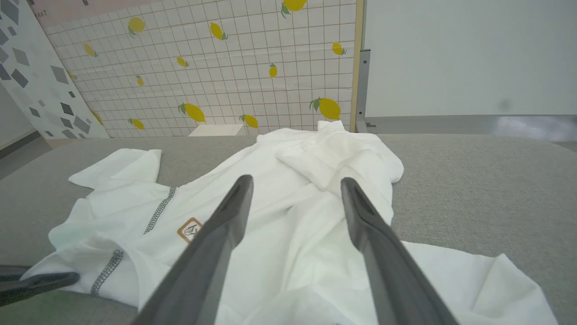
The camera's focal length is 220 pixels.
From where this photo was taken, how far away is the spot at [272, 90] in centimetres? Approx. 87.1 centimetres.
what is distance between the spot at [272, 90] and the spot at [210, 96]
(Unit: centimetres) Approx. 27.6 centimetres.
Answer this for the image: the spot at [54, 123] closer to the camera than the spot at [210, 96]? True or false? False.
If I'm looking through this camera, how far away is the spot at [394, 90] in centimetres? Approx. 96.0 centimetres.
